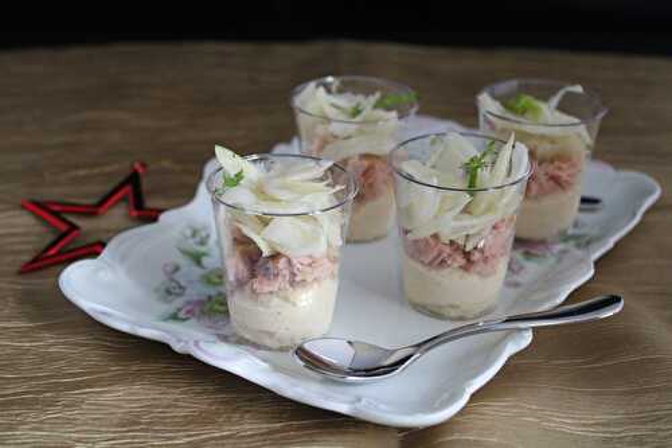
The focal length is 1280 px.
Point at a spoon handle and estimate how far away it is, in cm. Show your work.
Position in the image: (532, 319)
Edge pixels: (414, 346), (621, 303)
Size in the image = sqrt((621 - 414)^2 + (346 - 303)^2) = 211 px
Actual size ≈ 7.8 cm
Distance from the camera = focal length * actual size / size in the image = 1280 * 7.8 / 211 = 47.3 cm
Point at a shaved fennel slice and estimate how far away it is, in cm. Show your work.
Position in the image: (296, 236)
Edge pixels: (264, 230), (325, 242)
Size in the image = sqrt((325 - 264)^2 + (242 - 230)^2) = 62 px
Actual size ≈ 2.2 cm
Distance from the camera = focal length * actual size / size in the image = 1280 * 2.2 / 62 = 45.4 cm
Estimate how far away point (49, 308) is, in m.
0.499
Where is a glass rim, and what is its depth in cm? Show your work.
Position in the image: (309, 213)
Edge pixels: (206, 187), (358, 187)
Size in the image = 358 - 206 = 152 px
Actual size ≈ 5.7 cm
Distance from the camera = focal length * actual size / size in the image = 1280 * 5.7 / 152 = 48.0 cm
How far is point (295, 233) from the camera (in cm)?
45.3
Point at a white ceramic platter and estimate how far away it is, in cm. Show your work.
Position in the image: (366, 303)
Edge pixels: (79, 307), (588, 279)
Size in the image = sqrt((588 - 79)^2 + (307 - 279)^2) = 510 px
Actual size ≈ 20.0 cm
Distance from the camera = focal length * actual size / size in the image = 1280 * 20.0 / 510 = 50.2 cm
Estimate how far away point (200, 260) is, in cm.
53.2
